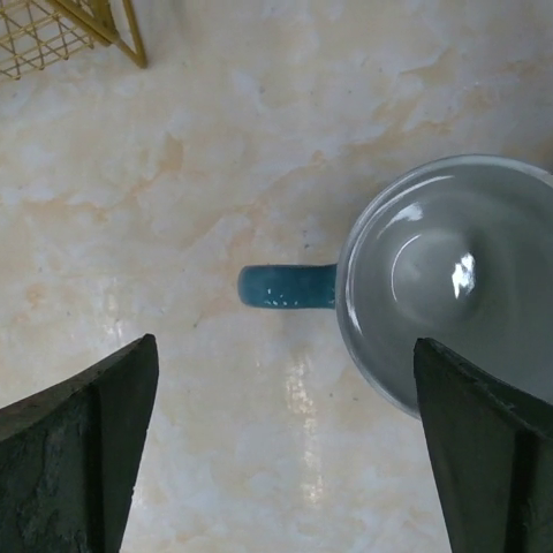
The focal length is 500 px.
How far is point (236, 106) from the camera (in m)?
0.258
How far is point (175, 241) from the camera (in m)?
0.267
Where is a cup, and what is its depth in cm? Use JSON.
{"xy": [476, 267], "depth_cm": 23.8}
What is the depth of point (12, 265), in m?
0.282
